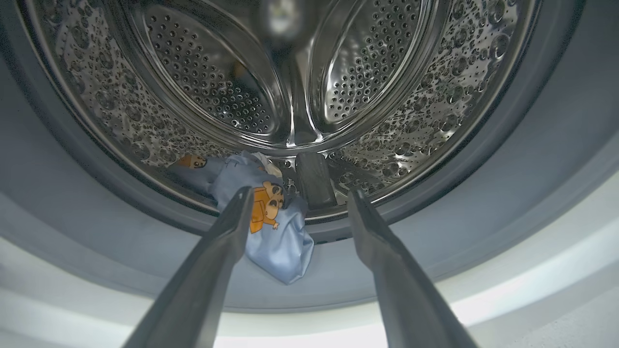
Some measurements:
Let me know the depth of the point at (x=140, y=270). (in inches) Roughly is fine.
7 in

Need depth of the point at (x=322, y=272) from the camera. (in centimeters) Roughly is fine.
22 cm

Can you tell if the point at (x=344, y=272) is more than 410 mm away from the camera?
No

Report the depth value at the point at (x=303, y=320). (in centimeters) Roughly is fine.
21 cm

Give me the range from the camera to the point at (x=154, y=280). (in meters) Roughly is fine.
0.17 m

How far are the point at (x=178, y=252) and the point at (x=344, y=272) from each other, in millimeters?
145 mm

